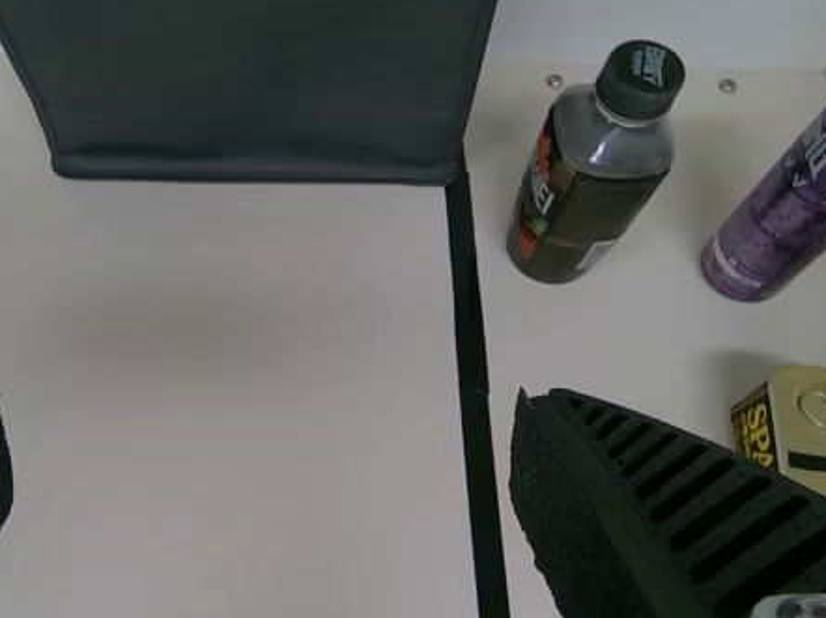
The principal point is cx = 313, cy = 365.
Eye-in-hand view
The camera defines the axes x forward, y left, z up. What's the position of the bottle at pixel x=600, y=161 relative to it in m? (0.398, -0.156, 0.111)
